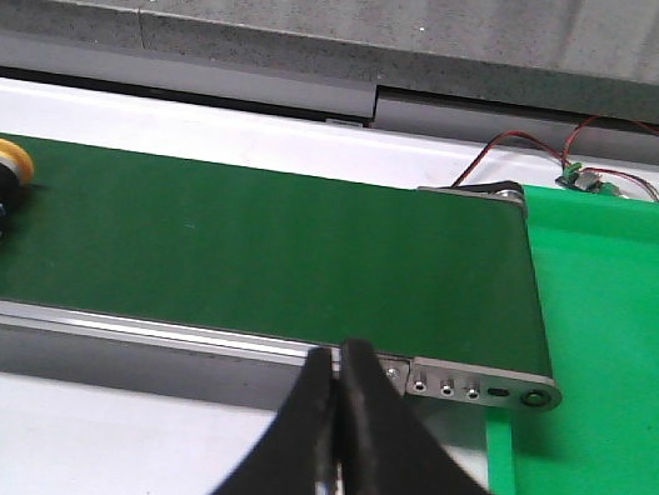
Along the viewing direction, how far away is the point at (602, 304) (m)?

0.446m

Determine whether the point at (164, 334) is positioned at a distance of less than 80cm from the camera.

Yes

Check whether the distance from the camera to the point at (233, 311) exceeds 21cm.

Yes

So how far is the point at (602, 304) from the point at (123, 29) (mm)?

454mm

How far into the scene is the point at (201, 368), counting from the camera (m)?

0.373m

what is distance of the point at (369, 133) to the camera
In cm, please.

57.6cm

